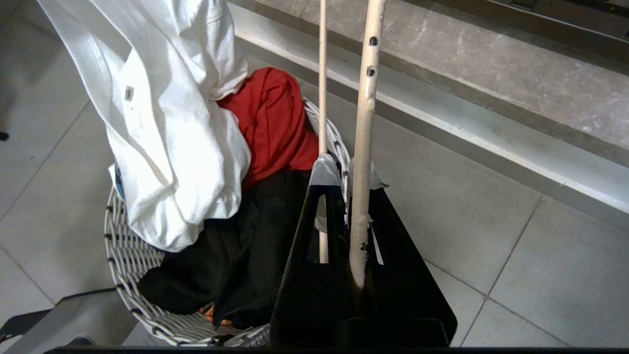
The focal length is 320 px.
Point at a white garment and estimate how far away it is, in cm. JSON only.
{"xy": [160, 62], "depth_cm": 33.8}
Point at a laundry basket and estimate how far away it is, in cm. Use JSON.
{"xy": [186, 330], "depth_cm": 41.1}
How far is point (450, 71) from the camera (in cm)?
45.4
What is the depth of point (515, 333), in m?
0.590
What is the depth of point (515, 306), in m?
0.600
